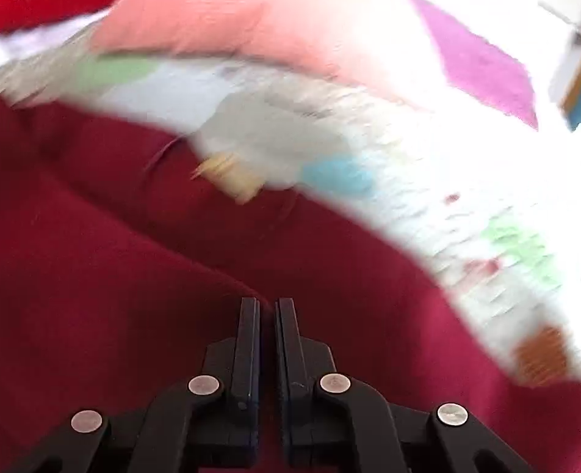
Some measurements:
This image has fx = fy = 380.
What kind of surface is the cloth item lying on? A pale patterned fabric, possibly bedding
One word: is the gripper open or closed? Closed
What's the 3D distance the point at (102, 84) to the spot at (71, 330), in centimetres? 26.6 cm
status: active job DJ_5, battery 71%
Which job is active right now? The active job is DJ_5.
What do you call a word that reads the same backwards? A palindrome
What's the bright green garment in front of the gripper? The garment or cloth there is dark red, not green
